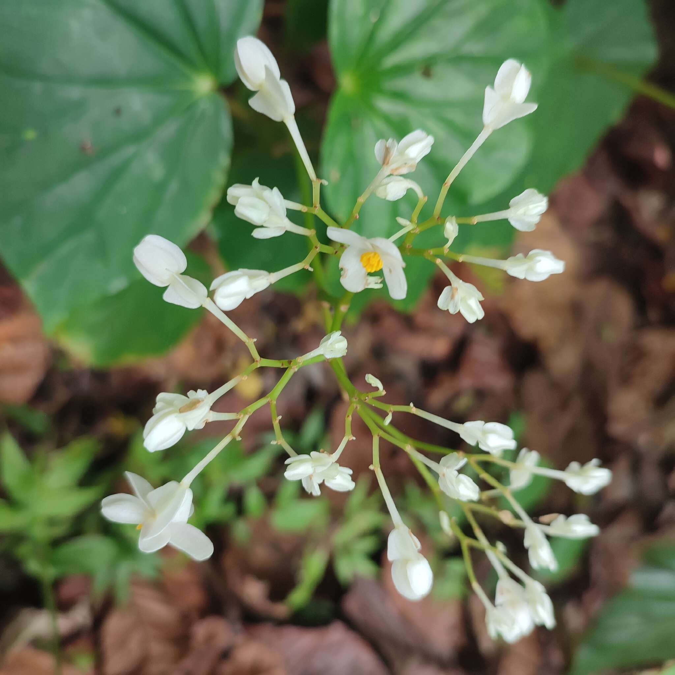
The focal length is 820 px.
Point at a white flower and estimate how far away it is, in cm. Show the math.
Pixel: (159, 517)
Opposite edges: (110, 495), (212, 548)
Span in the image = √((212 - 110)² + (548 - 495)²) = 115 px
Physical span ≈ 2.0 cm
Distance = focal length × physical span / span in the image = 820 × 2.0 / 115 = 14.3 cm
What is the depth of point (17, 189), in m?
0.19
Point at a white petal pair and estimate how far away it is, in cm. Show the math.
Pixel: (369, 262)
Opposite edges: (327, 233), (407, 287)
Span in the image = √((407 - 327)² + (287 - 233)²) = 97 px
Physical span ≈ 1.6 cm
Distance = focal length × physical span / span in the image = 820 × 1.6 / 97 = 13.5 cm
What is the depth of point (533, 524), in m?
0.17
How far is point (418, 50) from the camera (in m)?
0.20
